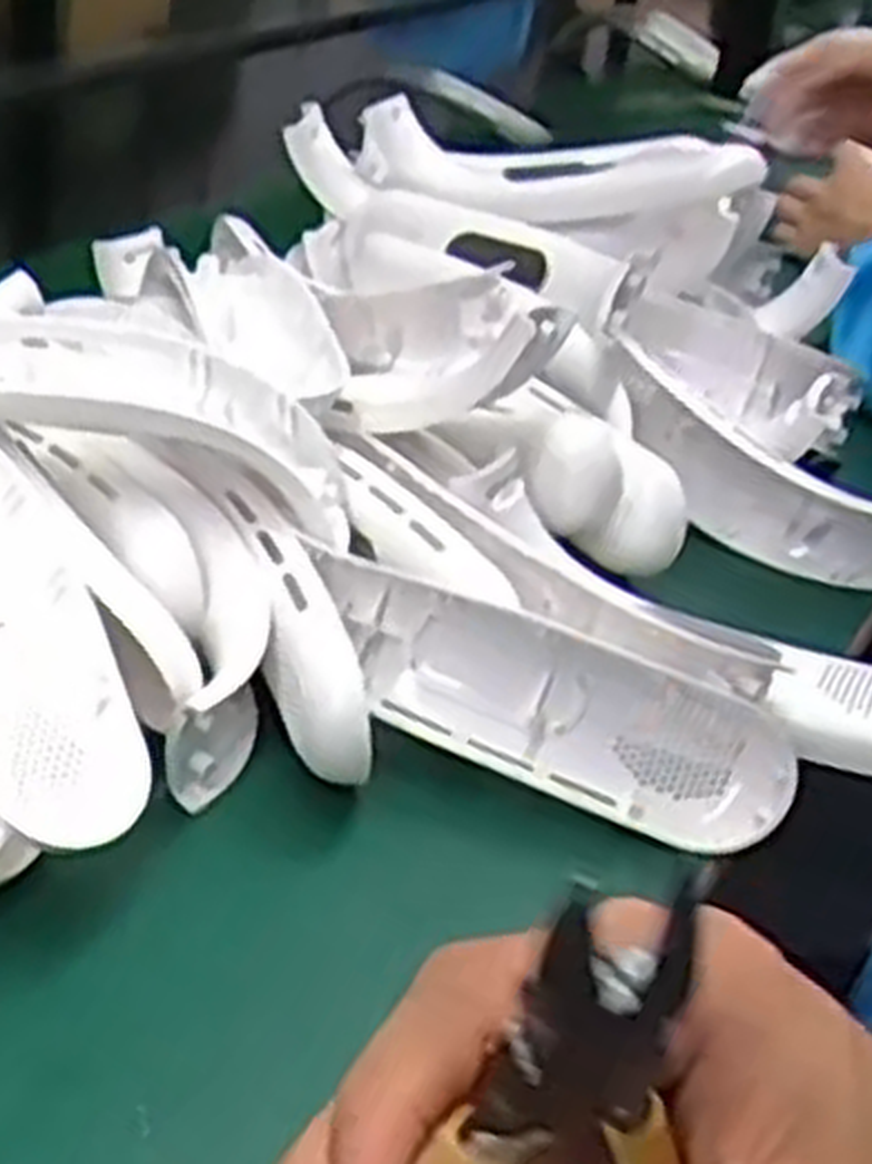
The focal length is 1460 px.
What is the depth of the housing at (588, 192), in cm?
75.8
